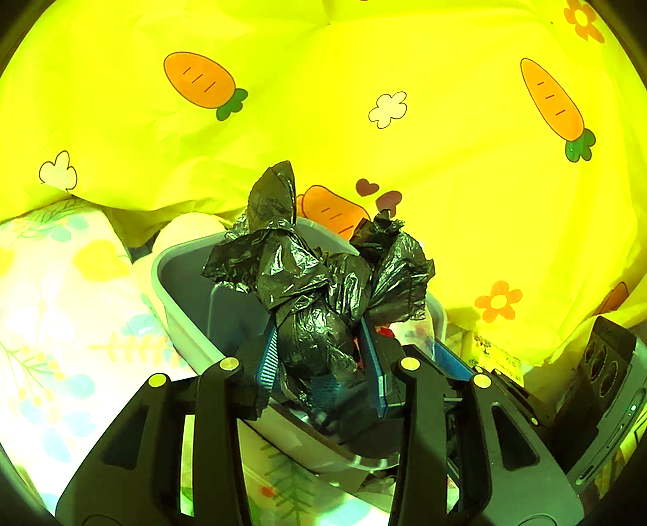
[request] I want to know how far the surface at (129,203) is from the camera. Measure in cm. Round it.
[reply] 30 cm.
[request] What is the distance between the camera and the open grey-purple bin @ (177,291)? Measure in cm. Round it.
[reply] 19 cm.
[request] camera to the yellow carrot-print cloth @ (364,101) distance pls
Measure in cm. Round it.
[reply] 33 cm.
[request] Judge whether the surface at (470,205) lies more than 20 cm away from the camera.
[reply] Yes.
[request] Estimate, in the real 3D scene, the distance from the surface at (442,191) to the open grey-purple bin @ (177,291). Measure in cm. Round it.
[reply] 36 cm.
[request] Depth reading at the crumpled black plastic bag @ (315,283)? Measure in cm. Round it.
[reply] 10 cm.
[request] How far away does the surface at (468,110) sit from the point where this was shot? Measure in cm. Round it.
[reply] 25 cm.
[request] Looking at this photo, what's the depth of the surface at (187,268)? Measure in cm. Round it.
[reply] 20 cm.
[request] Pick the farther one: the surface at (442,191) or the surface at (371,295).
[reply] The surface at (442,191).
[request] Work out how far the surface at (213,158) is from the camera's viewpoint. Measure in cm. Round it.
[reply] 40 cm.
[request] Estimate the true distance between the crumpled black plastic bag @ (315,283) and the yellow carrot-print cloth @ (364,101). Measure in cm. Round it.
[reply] 35 cm.
